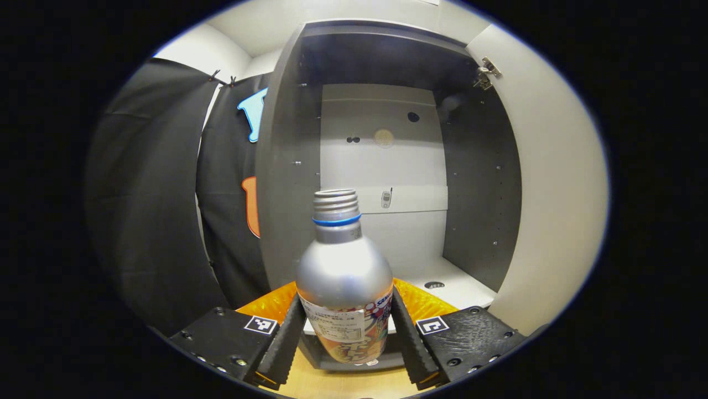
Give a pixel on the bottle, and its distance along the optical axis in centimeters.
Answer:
[344, 277], 7.9 centimeters

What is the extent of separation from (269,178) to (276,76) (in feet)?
0.478

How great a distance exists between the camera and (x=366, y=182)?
42.9 centimetres

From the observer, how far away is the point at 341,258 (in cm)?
8.5

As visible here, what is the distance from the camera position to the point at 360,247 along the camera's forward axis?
0.092 meters

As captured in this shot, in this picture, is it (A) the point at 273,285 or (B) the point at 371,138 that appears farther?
(B) the point at 371,138

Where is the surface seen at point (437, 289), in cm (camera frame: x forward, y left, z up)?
(27.2, -16.4, -19.2)

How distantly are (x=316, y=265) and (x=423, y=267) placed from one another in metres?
0.383

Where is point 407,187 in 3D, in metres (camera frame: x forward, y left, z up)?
(0.428, -0.141, 0.041)

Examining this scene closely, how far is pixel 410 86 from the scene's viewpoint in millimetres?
417

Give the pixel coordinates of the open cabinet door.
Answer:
[553,183]

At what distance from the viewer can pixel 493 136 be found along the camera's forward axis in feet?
0.719

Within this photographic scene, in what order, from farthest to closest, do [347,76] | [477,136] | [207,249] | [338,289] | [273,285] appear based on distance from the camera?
[207,249], [347,76], [477,136], [273,285], [338,289]

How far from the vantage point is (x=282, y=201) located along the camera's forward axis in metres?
0.188

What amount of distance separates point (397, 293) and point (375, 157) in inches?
14.95

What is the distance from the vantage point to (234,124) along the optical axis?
2.033 feet

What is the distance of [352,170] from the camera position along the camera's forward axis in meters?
0.429

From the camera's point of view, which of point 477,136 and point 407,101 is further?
point 407,101

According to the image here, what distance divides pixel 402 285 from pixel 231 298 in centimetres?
92.5
